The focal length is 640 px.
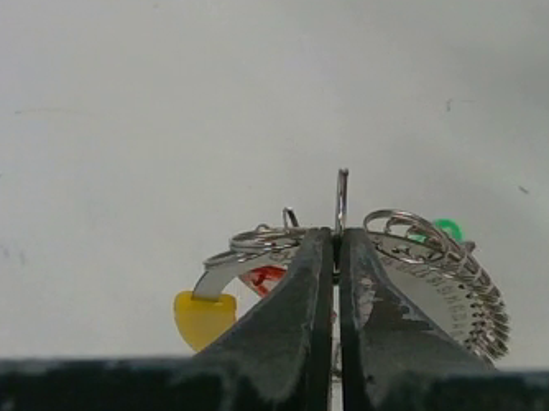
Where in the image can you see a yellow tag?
(202,316)

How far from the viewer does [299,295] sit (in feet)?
0.336

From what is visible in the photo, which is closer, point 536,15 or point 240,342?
point 240,342

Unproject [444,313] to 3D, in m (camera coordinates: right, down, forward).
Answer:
(0.048, 0.030, 0.179)

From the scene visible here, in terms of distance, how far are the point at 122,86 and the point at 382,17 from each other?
0.644 ft

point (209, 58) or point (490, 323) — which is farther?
point (209, 58)

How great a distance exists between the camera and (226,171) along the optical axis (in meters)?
0.427

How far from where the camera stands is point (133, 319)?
0.404 meters

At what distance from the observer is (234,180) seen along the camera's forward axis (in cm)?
42.3

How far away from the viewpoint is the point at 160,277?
1.345 feet

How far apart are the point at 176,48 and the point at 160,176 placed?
0.106 meters

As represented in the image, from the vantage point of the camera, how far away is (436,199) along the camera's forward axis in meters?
0.379

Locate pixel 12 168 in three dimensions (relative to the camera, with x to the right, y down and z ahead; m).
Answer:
(-0.185, -0.027, 0.477)

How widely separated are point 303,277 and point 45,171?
1.295 feet

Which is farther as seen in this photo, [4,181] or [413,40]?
[4,181]

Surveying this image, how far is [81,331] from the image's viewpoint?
16.15 inches

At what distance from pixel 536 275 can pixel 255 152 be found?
192 millimetres

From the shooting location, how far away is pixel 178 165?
440mm
